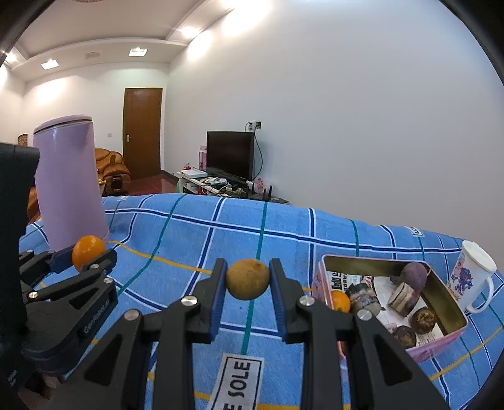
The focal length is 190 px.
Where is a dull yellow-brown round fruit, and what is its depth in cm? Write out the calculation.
Pixel: (247, 278)
Edge pixels: (247, 259), (247, 300)
Span in pixels = 300 - 259 = 41 px
Physical span: about 2.4 cm
Depth = focal length * physical span / span in pixels = 190 * 2.4 / 41 = 11.1 cm
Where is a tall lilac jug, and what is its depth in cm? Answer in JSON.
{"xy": [83, 215], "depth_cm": 22.7}
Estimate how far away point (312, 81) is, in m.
1.15
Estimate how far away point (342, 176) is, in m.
1.19
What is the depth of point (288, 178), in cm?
156.8
